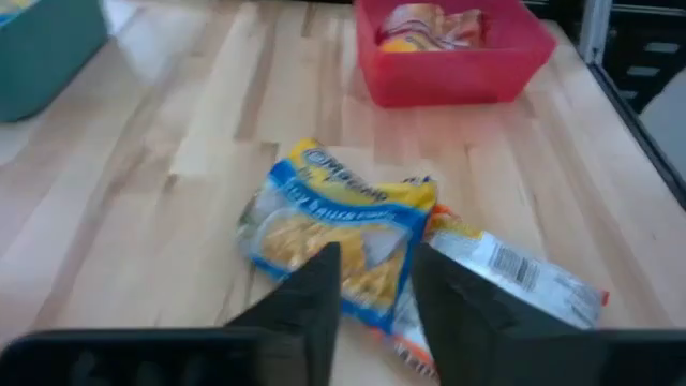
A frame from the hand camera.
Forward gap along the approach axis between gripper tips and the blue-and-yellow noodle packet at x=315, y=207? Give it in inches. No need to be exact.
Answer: about 5 inches
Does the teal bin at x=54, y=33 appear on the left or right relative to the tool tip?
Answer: left
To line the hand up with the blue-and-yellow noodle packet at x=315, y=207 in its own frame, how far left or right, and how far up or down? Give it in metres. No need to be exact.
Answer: left 0.03 metres, then down 0.03 metres
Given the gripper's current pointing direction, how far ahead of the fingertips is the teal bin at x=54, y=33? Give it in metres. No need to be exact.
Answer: about 0.25 metres
